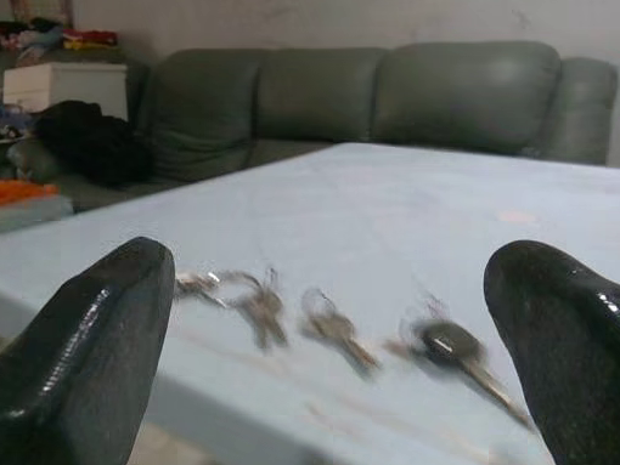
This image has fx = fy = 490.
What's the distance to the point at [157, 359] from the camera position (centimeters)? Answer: Roughly 9.2 centimeters.
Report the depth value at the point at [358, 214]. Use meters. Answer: 0.528 meters from the camera.
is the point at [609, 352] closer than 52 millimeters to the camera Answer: no
